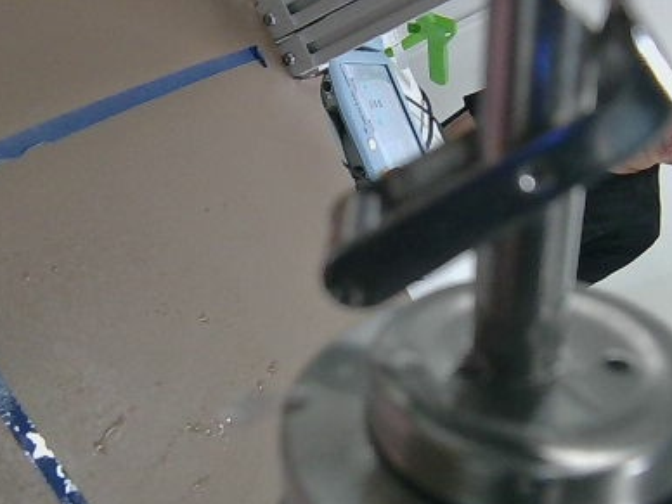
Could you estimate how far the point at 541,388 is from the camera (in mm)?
141

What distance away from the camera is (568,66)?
0.125 m

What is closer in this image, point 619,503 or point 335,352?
point 619,503

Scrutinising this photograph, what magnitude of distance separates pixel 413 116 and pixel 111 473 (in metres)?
0.890

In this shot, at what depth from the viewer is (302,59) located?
616 mm

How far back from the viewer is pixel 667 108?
4.96 inches

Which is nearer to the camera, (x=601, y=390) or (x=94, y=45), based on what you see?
(x=601, y=390)

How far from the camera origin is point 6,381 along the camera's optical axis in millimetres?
317

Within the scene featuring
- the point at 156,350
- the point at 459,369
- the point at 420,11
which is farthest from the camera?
the point at 420,11

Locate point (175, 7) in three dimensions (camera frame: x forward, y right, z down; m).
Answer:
(0.521, -0.102, -0.156)

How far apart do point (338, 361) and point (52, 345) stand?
8.31 inches

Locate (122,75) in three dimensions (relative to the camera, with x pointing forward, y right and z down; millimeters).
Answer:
(447, -116, -96)

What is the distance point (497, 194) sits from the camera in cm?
13.1

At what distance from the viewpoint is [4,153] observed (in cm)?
35.5

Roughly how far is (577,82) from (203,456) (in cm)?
31.7

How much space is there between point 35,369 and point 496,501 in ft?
0.816

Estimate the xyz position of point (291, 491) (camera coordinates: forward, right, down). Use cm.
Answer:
(14.5, -0.8, 4.3)

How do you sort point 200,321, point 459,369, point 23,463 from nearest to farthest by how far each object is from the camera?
1. point 459,369
2. point 23,463
3. point 200,321

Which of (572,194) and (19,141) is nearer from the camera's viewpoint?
(572,194)

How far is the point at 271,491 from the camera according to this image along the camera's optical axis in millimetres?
435

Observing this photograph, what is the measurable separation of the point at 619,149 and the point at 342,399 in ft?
0.231

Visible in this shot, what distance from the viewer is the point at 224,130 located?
52.0cm

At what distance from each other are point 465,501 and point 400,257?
0.042 m
